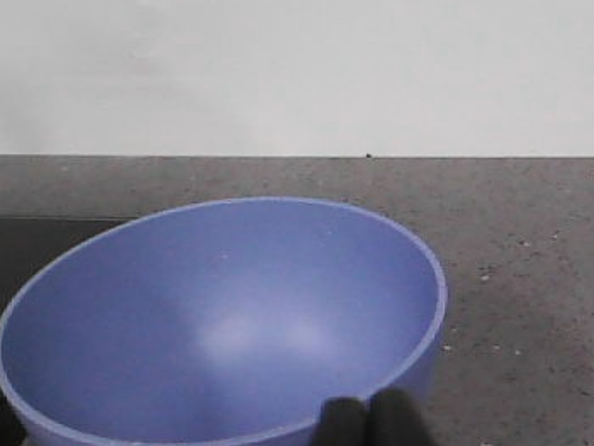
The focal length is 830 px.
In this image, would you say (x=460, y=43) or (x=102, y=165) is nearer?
(x=460, y=43)

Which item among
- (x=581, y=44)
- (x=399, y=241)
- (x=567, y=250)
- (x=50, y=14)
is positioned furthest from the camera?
(x=50, y=14)

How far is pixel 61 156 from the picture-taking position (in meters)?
0.60

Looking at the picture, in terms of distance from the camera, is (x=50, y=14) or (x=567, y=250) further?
(x=50, y=14)

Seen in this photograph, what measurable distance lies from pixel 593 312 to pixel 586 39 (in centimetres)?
20.5

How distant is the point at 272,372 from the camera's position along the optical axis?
338 mm

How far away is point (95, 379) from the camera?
0.32 m

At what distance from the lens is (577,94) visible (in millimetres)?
524

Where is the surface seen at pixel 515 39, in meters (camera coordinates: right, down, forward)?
(0.137, -0.115, 0.514)

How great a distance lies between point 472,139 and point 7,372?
1.187ft

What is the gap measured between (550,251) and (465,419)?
0.458 ft

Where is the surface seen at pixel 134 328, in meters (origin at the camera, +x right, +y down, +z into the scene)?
(-0.063, 0.041, 0.335)

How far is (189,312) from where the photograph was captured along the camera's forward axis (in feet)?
1.13

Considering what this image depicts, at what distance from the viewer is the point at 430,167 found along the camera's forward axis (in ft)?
1.75

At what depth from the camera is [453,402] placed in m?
0.34

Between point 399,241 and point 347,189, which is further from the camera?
point 347,189

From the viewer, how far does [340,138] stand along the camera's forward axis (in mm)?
572

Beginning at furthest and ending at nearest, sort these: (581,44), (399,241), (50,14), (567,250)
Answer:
(50,14)
(581,44)
(567,250)
(399,241)

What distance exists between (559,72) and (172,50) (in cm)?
25.3

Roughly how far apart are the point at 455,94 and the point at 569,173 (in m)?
0.09

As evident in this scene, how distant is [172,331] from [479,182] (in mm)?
242

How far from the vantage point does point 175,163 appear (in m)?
0.57

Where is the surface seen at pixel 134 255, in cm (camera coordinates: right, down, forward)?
(-6.4, 1.3, 33.6)
